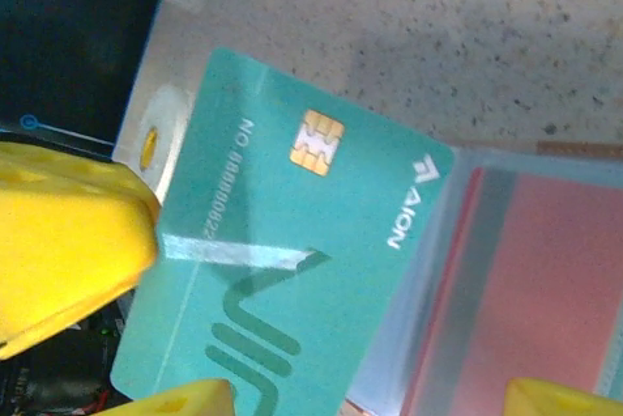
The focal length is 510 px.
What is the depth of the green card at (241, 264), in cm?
11.1
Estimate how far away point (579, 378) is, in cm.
12.5
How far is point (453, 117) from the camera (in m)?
0.189
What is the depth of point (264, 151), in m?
0.101
